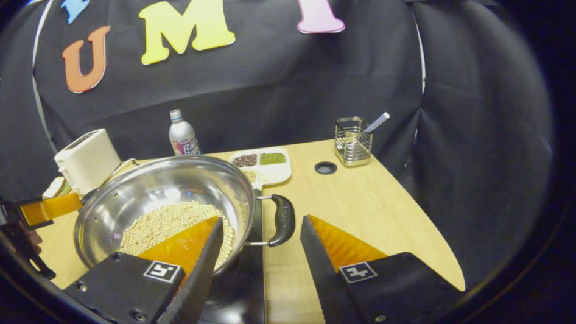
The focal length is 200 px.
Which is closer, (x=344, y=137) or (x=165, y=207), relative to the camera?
(x=165, y=207)

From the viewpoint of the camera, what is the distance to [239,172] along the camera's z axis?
10.08 inches

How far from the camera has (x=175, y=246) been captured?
94 millimetres

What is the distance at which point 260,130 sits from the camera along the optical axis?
2.228 ft

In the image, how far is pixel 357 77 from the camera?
596 millimetres

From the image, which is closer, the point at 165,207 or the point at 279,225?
the point at 279,225

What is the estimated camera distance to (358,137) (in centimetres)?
40.8

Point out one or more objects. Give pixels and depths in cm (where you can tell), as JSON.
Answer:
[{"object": "divided tray", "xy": [262, 164], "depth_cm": 48.3}, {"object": "pot", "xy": [105, 225], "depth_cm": 20.1}, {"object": "cooktop", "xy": [238, 292], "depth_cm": 17.2}, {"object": "wire holder", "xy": [354, 142]}]

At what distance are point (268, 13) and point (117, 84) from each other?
2.059 ft

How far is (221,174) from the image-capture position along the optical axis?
282 millimetres

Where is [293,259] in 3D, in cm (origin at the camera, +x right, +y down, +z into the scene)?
(1.3, 16.0, 25.2)

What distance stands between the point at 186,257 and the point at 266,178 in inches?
13.52

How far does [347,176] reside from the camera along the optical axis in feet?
1.382

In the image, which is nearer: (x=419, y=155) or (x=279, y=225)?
(x=279, y=225)

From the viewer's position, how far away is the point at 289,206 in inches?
7.88

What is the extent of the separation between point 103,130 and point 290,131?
2.233 feet

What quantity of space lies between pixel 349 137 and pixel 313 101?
290 mm

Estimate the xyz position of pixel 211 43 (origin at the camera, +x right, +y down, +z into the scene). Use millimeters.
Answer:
(-237, -434, 492)
